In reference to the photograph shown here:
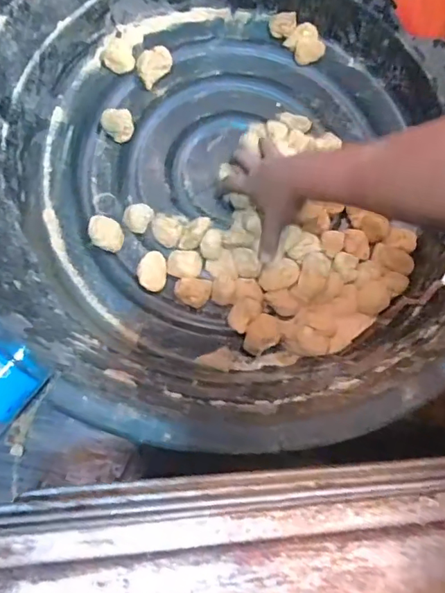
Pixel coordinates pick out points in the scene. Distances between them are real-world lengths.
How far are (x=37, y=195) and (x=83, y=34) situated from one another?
0.216 meters

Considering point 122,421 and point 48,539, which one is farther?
point 122,421

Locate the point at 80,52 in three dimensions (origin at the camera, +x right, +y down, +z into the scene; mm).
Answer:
(-186, -322, 626)

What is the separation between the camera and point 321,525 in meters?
0.238

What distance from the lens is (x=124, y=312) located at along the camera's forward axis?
1.984ft

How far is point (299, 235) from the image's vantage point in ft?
2.014

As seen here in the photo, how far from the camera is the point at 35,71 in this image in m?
0.581

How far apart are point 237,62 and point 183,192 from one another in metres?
0.214

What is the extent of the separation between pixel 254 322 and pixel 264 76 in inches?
13.70

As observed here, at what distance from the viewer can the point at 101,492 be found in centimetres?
29.0

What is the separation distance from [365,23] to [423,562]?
63.2cm

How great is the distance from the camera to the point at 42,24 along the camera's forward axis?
554 mm

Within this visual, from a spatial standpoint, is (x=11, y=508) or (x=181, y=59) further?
(x=181, y=59)

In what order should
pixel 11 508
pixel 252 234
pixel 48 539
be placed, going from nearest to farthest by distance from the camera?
pixel 48 539, pixel 11 508, pixel 252 234

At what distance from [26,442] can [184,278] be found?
0.254 m

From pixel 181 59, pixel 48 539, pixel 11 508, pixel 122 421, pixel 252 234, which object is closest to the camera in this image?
pixel 48 539

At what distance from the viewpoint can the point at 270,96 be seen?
0.663 meters

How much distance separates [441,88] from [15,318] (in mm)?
537

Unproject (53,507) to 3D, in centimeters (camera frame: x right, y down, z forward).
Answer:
(-8.5, 10.4, 26.9)

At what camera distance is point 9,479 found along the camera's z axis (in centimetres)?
57.9

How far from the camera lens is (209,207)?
63.8cm

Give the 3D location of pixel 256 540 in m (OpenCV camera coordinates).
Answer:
(0.015, 0.107, 0.237)

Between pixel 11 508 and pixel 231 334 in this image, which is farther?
pixel 231 334
